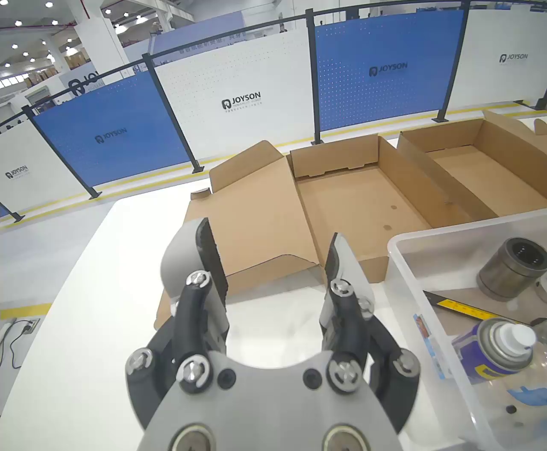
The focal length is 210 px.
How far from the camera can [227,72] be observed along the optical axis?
1.876 meters

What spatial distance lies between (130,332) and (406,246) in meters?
0.416

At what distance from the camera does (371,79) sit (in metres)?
1.982

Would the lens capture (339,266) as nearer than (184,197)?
Yes

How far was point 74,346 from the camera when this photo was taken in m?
0.316

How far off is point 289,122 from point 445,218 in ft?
7.609

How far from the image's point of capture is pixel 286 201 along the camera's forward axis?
1.199 feet

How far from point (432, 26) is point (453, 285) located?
2.700 m

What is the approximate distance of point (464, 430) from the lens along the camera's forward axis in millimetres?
132

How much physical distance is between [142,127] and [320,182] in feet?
8.109

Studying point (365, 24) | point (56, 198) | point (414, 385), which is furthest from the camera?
point (56, 198)

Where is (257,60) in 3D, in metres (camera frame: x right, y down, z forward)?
(-0.116, -1.618, 1.831)

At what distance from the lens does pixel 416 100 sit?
2.139 meters

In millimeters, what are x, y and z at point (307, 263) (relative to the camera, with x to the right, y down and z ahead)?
(46, 35, 252)

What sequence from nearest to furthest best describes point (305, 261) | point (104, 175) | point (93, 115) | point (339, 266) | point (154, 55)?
point (339, 266), point (305, 261), point (154, 55), point (93, 115), point (104, 175)

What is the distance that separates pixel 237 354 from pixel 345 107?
2.613 m

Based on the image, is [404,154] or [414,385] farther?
[404,154]

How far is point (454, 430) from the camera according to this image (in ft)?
0.493

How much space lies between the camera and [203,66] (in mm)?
1824

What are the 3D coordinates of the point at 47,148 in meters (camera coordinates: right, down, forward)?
(-2.635, -1.019, 2.211)

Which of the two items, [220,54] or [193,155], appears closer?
[220,54]

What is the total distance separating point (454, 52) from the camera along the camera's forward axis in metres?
1.774

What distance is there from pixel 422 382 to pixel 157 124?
8.953 ft
